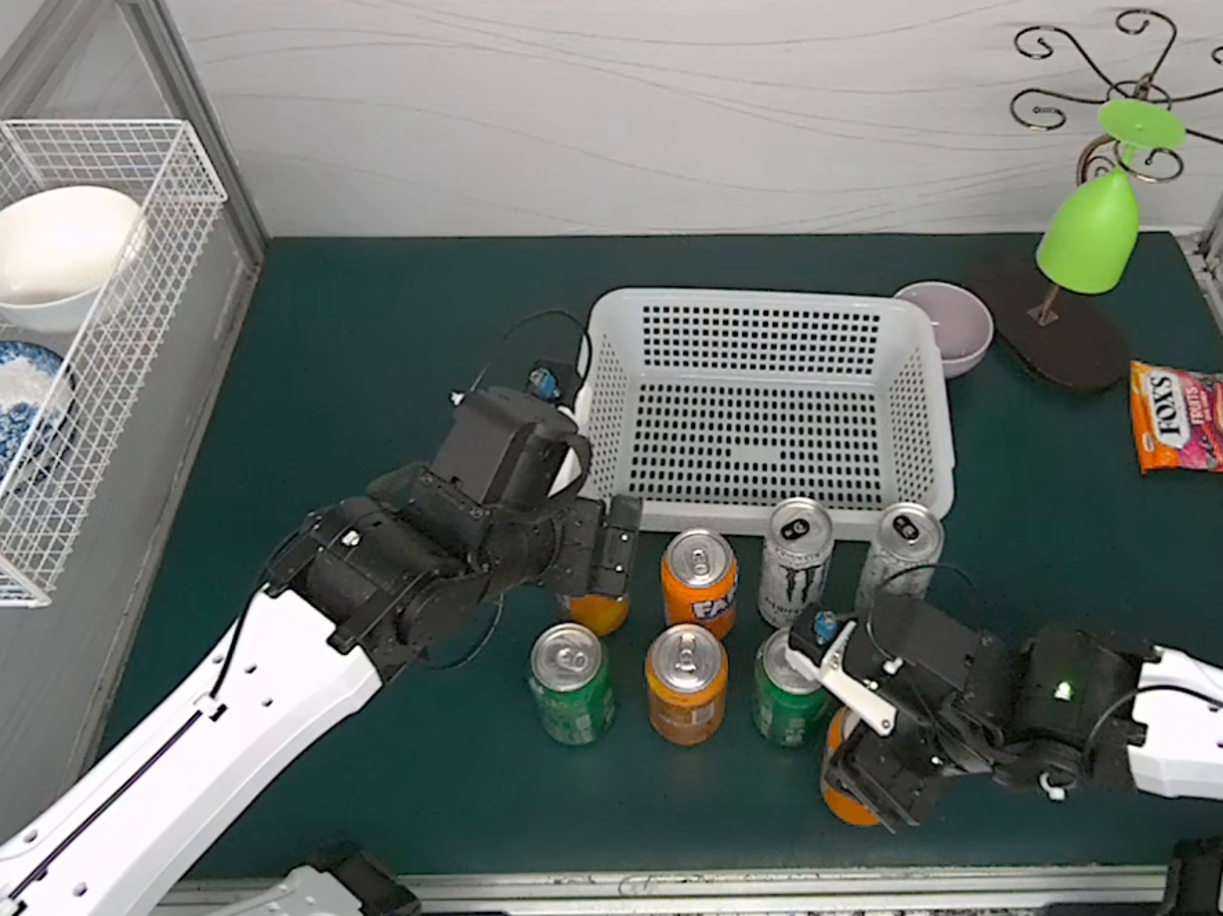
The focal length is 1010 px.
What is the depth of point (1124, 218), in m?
0.945
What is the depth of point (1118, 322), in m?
1.161
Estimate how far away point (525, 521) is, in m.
0.569
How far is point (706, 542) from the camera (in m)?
0.856
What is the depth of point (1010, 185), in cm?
122.3
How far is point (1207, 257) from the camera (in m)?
1.280
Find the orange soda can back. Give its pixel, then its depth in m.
(688, 663), 0.789 m
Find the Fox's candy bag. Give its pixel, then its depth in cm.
(1183, 420), 104.6 cm
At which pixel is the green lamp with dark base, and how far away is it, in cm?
(1074, 337), 114.0 cm
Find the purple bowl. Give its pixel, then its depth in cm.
(963, 321), 112.1 cm
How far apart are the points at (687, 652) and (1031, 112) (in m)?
0.551
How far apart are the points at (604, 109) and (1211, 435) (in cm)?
73.4
